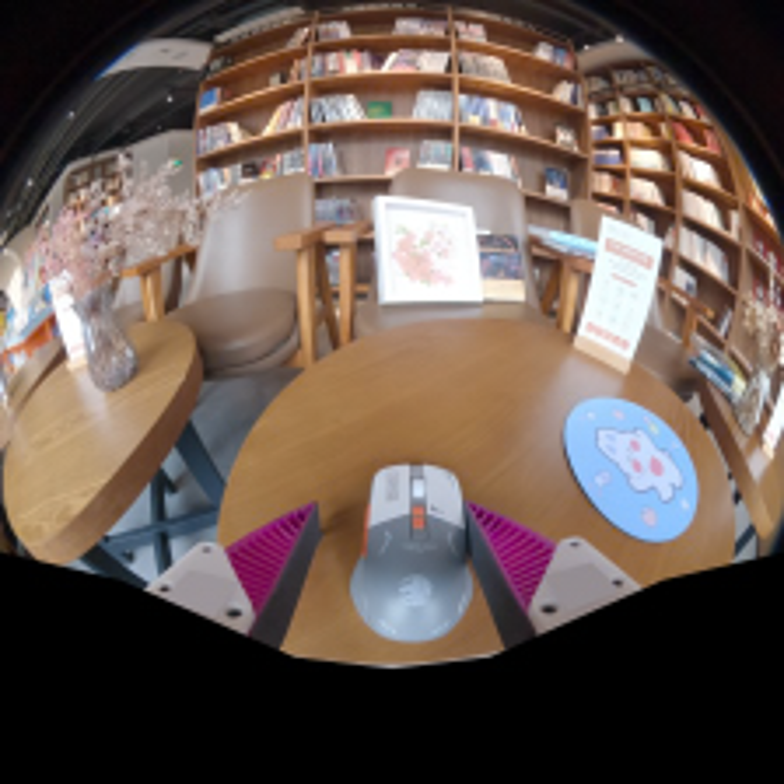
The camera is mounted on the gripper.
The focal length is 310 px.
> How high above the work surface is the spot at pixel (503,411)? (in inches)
Its height is 0 inches.
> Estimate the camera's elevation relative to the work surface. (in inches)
The camera is at 8 inches.
